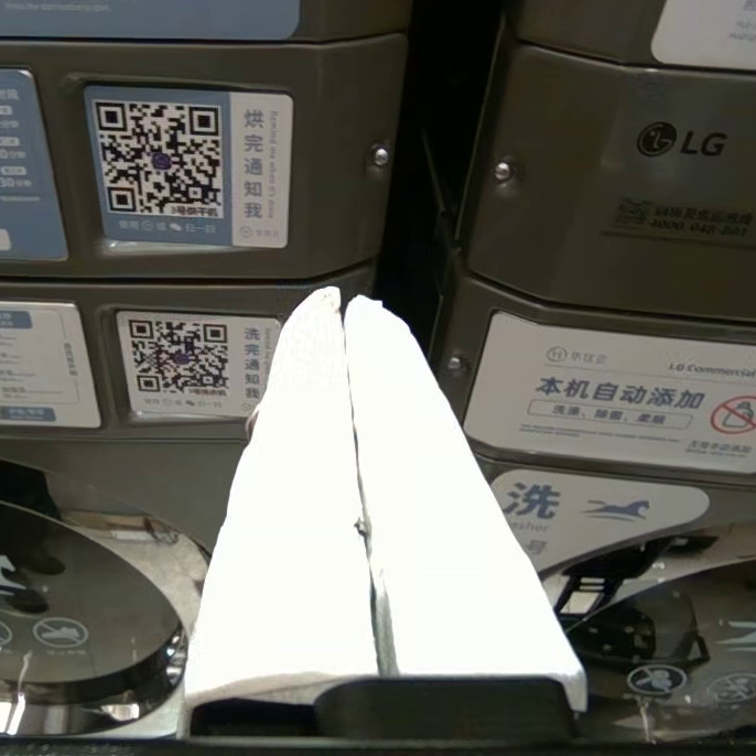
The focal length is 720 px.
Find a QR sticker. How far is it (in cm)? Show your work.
Pixel: (160, 137)
Edge pixels: (100, 159), (223, 159)
Span in pixels = 223 − 100 = 123 px
Real span ≈ 6.2 cm
Distance = focal length × real span ÷ span in pixels = 720 × 6.2 ÷ 123 = 36.3 cm
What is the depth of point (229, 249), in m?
0.397
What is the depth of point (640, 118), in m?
0.329
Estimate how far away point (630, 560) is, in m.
0.563
